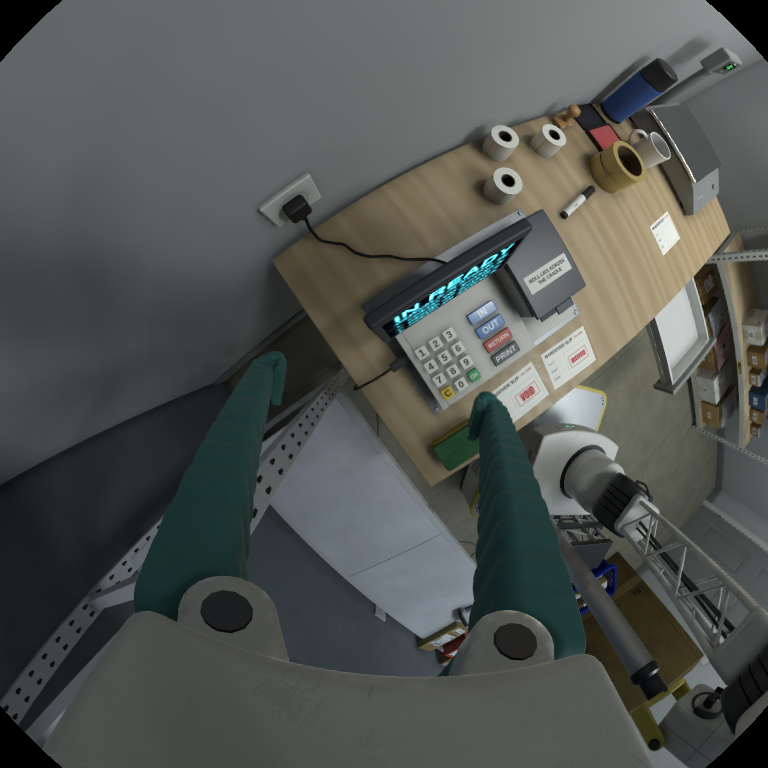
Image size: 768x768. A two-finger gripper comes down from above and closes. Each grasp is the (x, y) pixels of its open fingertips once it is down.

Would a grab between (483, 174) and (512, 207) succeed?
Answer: Yes

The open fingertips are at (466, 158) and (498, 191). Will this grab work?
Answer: No

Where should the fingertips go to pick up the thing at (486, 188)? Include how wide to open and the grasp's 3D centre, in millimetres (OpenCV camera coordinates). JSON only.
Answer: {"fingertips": [[486, 174], [517, 201]], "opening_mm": 78, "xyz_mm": [222, -370, 454]}

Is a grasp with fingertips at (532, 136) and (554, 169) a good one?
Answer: No

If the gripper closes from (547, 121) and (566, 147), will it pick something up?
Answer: No

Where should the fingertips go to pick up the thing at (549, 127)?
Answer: [[533, 129], [561, 154]]

